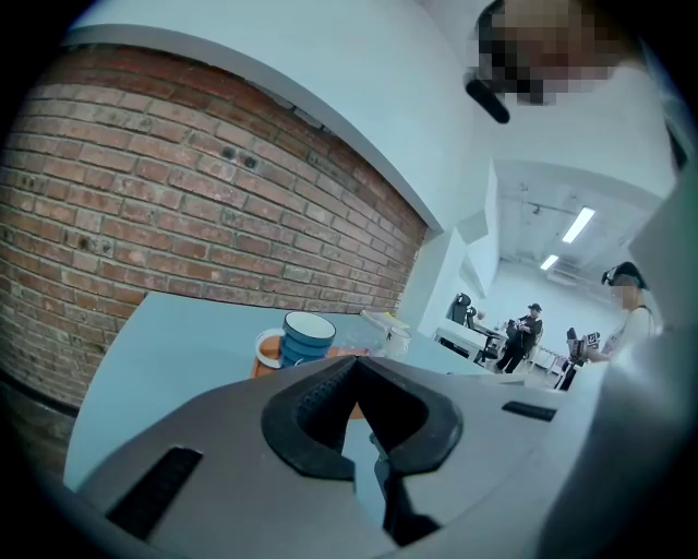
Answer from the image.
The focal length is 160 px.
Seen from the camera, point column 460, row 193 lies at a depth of 91.1 centimetres.
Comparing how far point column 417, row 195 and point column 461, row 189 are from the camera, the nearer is point column 417, row 195.
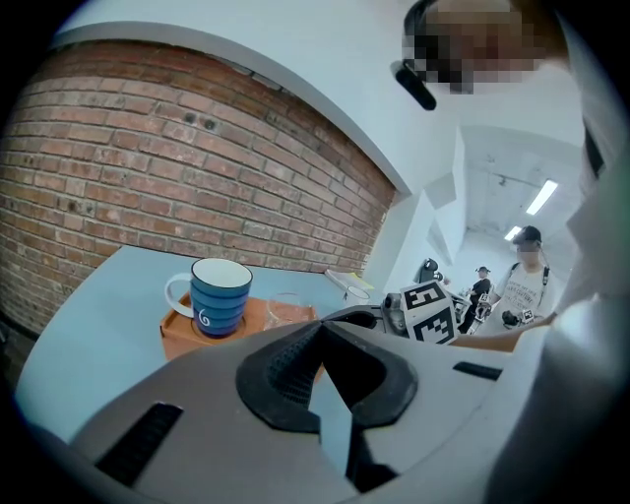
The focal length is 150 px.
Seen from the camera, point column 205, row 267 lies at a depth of 15.5 centimetres.
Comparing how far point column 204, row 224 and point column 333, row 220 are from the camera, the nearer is point column 204, row 224.
